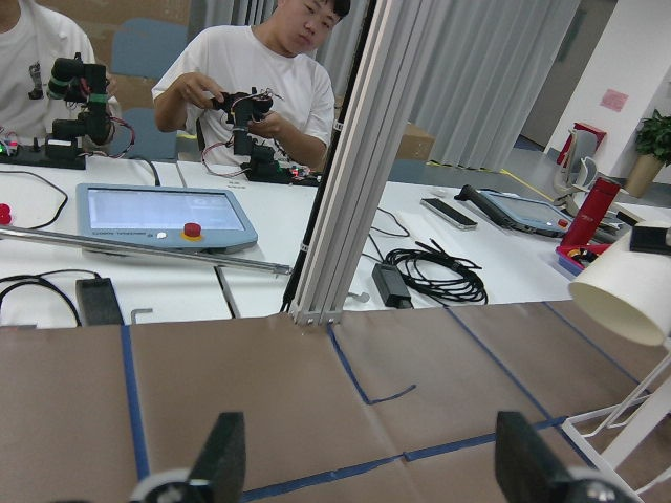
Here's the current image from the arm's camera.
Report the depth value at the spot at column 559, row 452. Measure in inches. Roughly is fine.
Roughly 23 in from the viewpoint.

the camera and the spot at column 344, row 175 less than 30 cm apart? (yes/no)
No

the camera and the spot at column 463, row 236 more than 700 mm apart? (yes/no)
Yes

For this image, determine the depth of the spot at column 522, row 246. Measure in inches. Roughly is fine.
Roughly 53 in.

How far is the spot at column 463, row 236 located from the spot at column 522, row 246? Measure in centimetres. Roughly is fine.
That's roughly 19 cm.

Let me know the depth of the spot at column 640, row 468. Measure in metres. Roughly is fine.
0.60 m from the camera.

